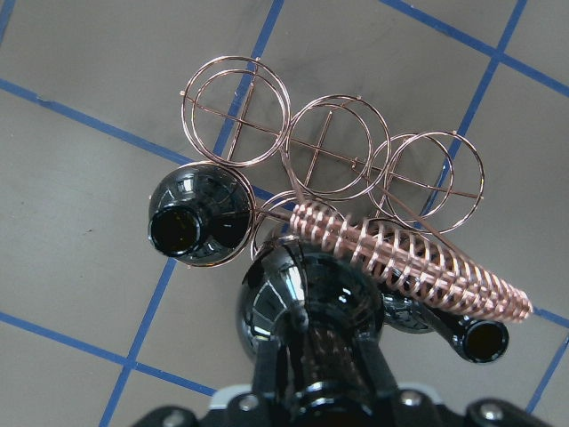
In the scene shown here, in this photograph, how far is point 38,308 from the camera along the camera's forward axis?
45.4 cm

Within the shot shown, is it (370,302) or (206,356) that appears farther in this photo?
(206,356)

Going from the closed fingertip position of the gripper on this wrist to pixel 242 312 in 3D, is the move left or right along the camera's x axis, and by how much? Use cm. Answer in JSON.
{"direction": "left", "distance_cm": 3.3}

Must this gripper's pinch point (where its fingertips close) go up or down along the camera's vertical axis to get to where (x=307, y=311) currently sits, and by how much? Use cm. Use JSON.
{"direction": "up", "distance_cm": 2.0}

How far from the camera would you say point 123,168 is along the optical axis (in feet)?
1.433

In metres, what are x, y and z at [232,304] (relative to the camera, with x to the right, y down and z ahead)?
(-0.065, 0.107, 0.467)

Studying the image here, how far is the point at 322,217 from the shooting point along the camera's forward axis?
13.7 cm

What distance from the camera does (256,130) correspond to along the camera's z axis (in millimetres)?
439

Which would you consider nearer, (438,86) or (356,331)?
(356,331)

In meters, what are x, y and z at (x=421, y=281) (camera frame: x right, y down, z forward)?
(0.046, 0.025, 0.143)

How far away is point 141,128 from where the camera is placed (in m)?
0.432

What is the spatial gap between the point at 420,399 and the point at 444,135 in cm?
39.2

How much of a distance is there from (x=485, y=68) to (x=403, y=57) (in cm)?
9.3

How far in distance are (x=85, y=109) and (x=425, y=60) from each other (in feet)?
1.184

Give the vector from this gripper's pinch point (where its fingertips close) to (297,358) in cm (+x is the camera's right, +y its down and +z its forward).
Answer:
(-0.8, -1.2, -2.6)

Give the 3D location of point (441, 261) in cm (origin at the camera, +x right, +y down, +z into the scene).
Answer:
(5.3, 1.8, 14.3)

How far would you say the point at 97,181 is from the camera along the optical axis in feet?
1.435

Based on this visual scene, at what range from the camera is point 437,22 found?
1.424ft

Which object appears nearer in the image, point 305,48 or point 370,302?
point 370,302

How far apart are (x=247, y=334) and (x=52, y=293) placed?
1.177 feet

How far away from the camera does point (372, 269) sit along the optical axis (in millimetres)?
141

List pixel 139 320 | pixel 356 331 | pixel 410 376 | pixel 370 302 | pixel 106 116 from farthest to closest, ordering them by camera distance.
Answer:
pixel 410 376 → pixel 139 320 → pixel 106 116 → pixel 370 302 → pixel 356 331

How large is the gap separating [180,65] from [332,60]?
0.520 ft

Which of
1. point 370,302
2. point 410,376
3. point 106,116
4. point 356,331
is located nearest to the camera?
point 356,331

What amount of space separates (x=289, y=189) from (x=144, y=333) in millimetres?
232

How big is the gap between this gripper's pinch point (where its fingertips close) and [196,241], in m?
0.081

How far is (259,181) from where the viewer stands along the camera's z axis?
44.8cm
